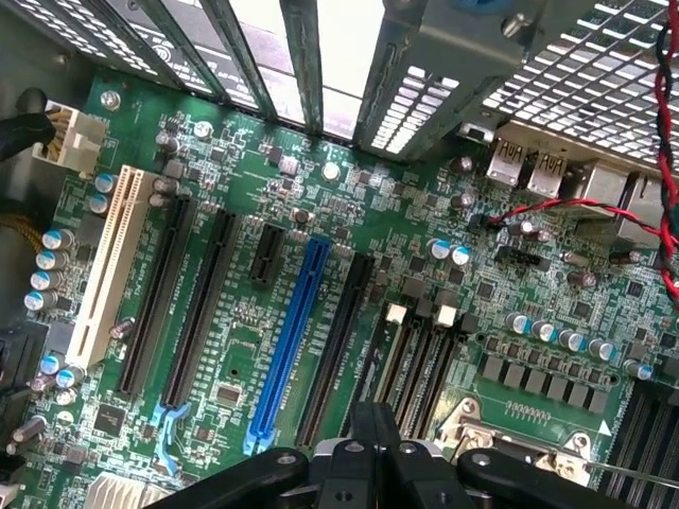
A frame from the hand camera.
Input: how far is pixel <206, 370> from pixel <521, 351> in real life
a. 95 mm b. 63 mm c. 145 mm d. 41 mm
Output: c
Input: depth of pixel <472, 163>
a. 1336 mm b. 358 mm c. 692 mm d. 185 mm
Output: d
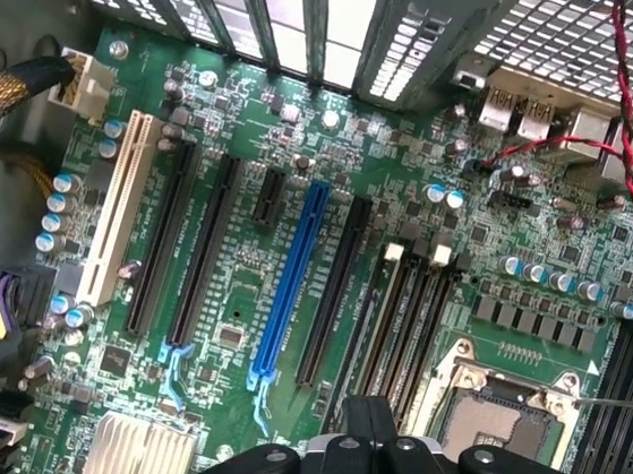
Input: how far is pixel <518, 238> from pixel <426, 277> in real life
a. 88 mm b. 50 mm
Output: b
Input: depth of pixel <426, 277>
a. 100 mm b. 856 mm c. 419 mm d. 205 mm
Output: d
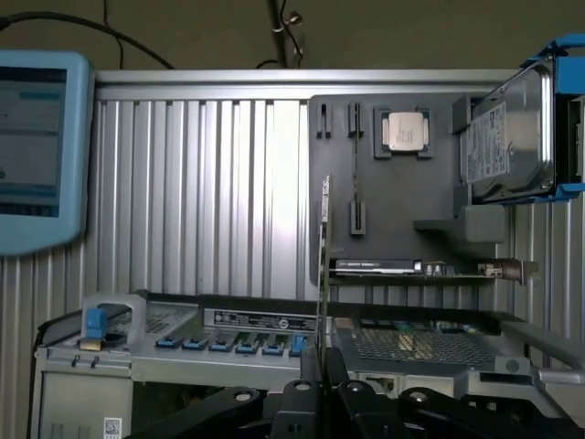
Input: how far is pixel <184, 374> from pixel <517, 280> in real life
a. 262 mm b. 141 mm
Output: a
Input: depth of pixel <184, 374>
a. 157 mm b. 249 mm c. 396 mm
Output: b
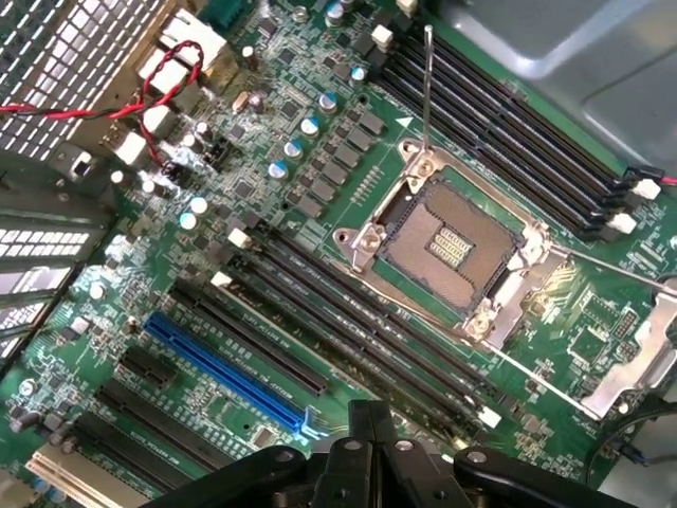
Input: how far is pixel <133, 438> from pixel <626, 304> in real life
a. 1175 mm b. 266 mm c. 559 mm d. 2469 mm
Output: b
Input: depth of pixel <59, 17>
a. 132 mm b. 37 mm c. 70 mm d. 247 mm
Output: a
